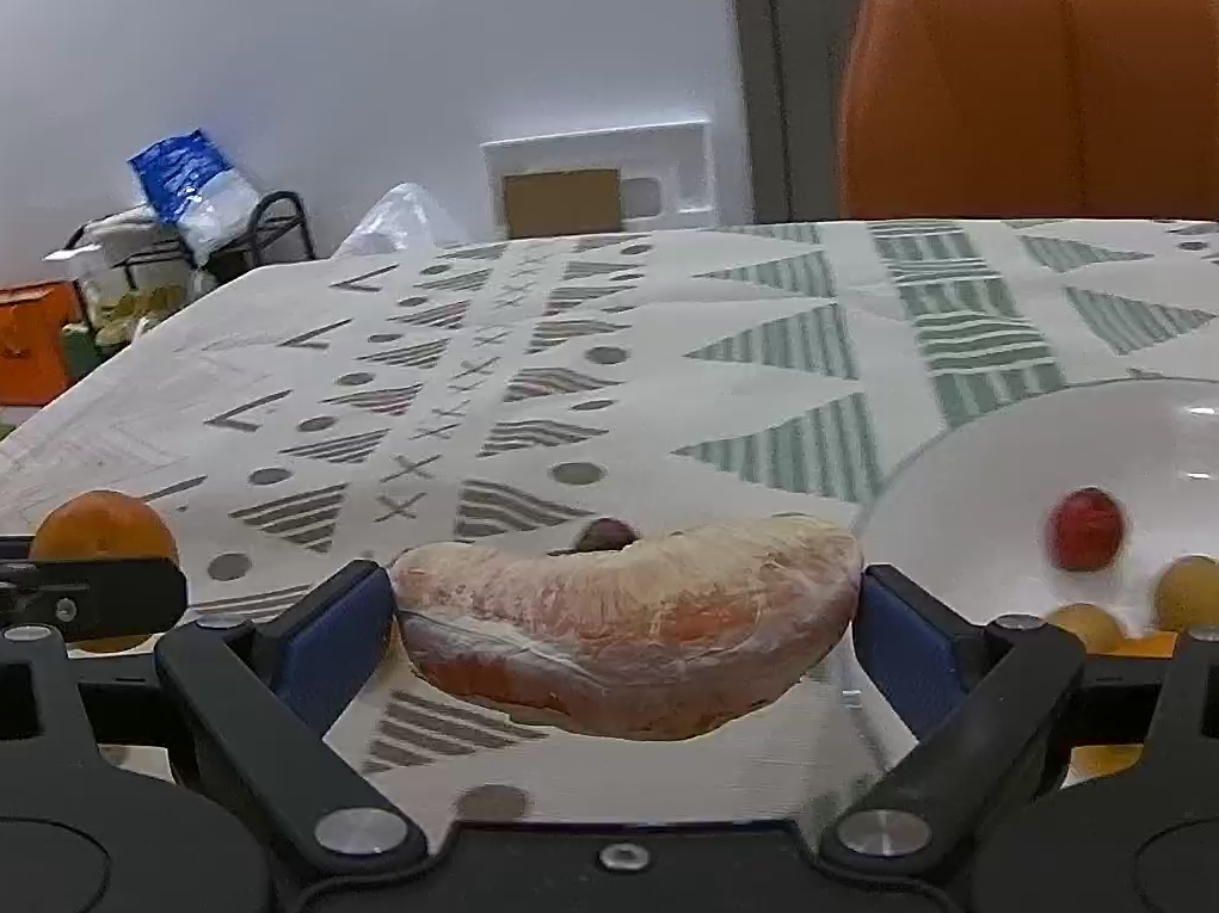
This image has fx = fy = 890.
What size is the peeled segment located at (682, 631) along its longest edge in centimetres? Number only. 7
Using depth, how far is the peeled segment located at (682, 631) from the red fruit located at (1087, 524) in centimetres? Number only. 16
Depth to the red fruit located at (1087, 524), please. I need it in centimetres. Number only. 22
